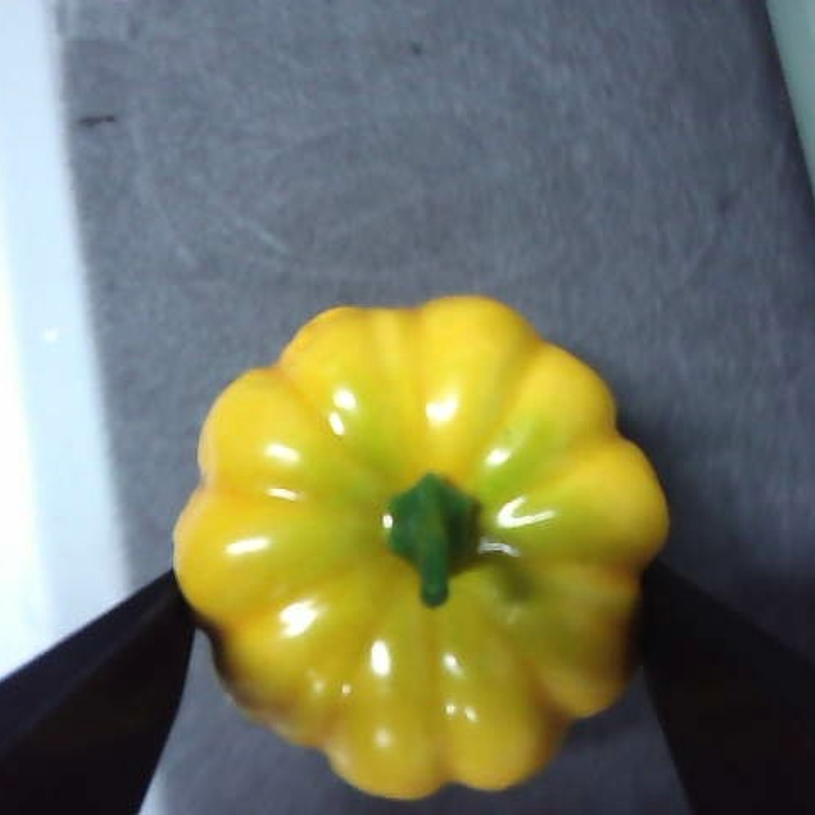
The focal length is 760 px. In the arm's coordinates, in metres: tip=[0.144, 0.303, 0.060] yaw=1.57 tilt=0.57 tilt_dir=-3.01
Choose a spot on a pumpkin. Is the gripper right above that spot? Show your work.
Pumpkin: pixel (420, 540)
Spot straight below the gripper: (418, 589)
Error right in the image ≈ 0.002 m
Error up in the image ≈ 0.007 m
Image right, in the arm's axes = (cos(yaw), sin(yaw)) = (cos(1.57), sin(1.57)) = (0.001, 1.000)
Image up, in the arm's axes = (-sin(yaw), cos(yaw)) = (-1.000, 0.001)
Move = error right × image right + error up × image up = 0.002 × (0.001, 1.000) + 0.007 × (-1.000, 0.001) = (-0.007, 0.002) m
New position = tip + move = (0.144, 0.303) + (-0.007, 0.002) = (0.137, 0.305) m
Length of the move = √((-0.007)² + 0.002²) = 0.007 m
Lined up (within 0.02 m)? 0.007 < 0.02, so yes
